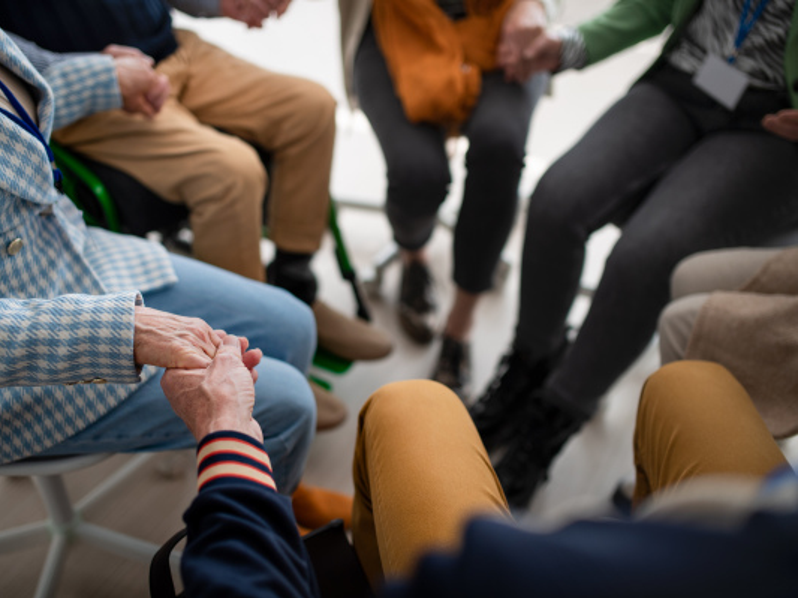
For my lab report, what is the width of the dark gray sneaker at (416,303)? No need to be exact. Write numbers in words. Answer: nine centimetres
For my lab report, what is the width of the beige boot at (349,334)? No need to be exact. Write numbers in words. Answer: nine centimetres
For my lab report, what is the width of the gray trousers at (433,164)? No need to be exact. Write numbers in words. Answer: thirty-nine centimetres
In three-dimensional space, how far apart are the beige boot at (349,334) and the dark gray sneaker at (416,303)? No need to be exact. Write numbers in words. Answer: twenty-eight centimetres
